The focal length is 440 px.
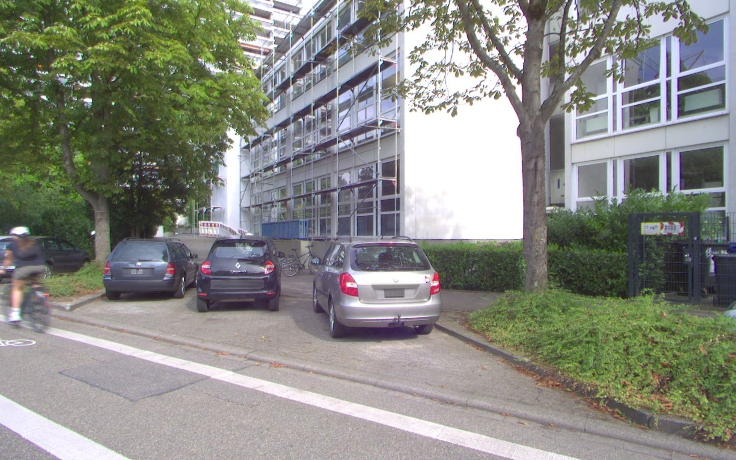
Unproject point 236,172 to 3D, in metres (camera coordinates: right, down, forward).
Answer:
(-9.21, -3.91, 30.51)

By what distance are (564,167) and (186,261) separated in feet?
60.0

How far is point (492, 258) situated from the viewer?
11237 mm

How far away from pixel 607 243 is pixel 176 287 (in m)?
10.5

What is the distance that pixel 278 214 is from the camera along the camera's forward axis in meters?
26.7

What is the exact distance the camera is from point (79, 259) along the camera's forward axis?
16014 millimetres

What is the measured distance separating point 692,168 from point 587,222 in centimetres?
1186

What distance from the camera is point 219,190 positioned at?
32.8 meters

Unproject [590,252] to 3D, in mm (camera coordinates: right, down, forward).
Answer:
(5377, 524, 10578)

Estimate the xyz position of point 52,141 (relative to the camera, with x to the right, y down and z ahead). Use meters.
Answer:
(-11.82, -3.16, 16.27)

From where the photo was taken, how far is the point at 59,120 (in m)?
15.5

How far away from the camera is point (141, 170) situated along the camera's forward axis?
832 inches

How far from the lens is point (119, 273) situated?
32.3ft

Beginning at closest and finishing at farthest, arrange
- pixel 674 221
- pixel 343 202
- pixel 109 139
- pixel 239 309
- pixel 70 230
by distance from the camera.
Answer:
pixel 239 309 → pixel 674 221 → pixel 109 139 → pixel 343 202 → pixel 70 230

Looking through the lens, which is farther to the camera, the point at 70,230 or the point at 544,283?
the point at 70,230

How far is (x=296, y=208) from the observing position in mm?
24205

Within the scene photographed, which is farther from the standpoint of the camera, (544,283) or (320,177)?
(320,177)

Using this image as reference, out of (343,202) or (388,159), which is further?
(343,202)

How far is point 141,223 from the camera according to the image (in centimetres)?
2043

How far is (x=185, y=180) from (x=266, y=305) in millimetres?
11083

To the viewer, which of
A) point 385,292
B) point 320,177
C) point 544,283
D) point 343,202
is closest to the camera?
point 385,292

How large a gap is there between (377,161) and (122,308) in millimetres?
10472

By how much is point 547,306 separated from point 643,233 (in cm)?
476
